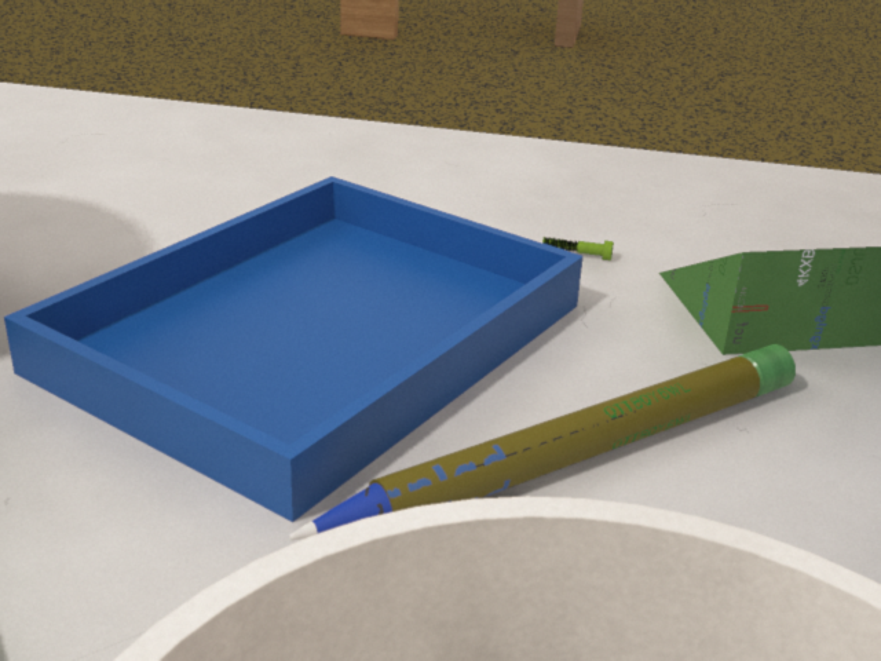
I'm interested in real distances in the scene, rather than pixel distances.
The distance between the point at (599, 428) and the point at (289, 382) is 7.6 cm.
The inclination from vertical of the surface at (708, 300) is 0°.
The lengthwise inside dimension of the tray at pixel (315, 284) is 11.5 cm.
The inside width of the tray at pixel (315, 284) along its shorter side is 8.5 cm.
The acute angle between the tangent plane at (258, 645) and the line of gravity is 0°.
